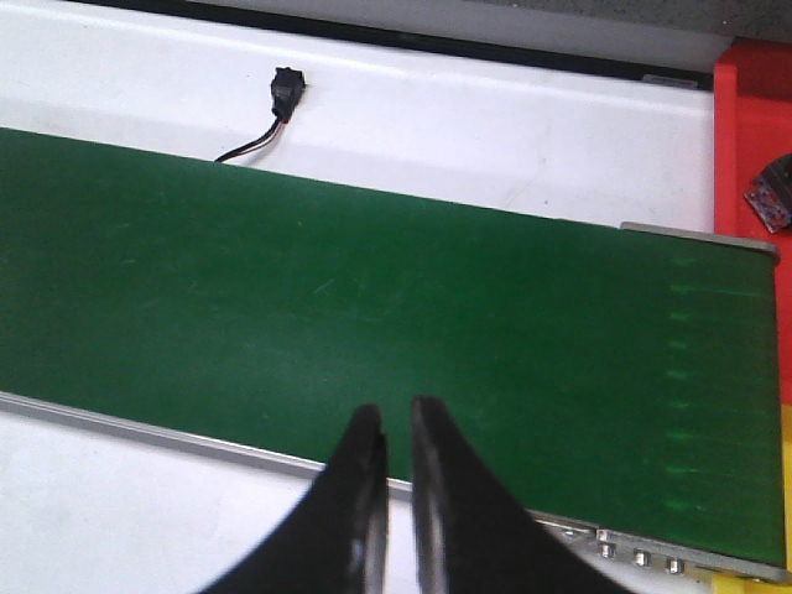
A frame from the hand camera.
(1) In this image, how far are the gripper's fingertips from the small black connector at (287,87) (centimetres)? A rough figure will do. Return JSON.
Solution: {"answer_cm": 38}
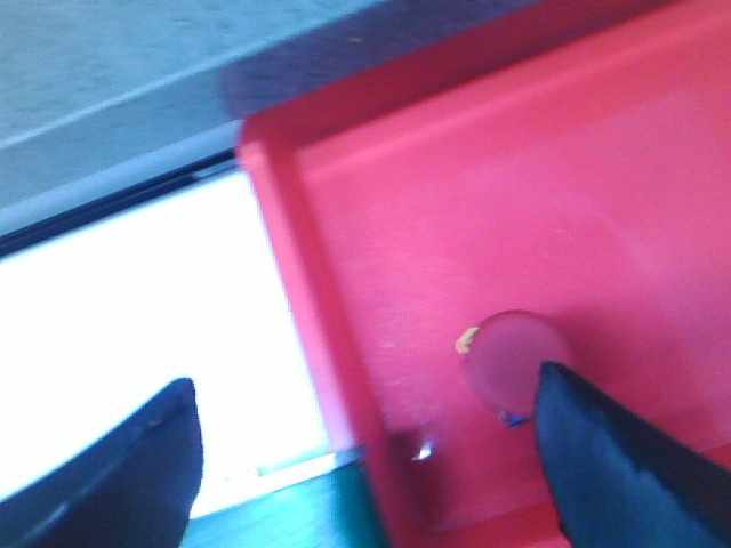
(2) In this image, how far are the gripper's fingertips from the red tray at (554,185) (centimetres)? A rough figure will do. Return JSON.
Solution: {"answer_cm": 21}
